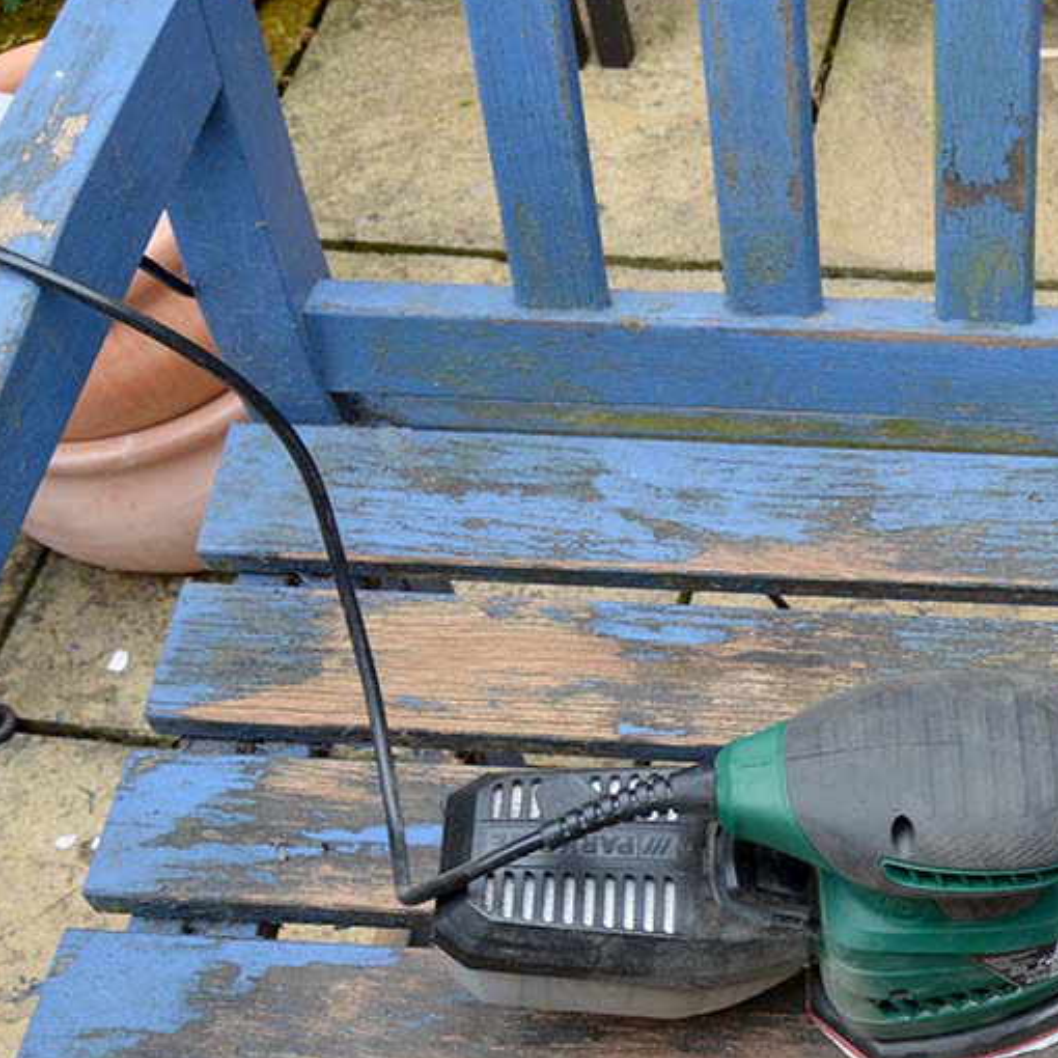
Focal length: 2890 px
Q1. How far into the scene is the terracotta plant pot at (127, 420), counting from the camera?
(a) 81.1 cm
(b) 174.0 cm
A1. (b) 174.0 cm

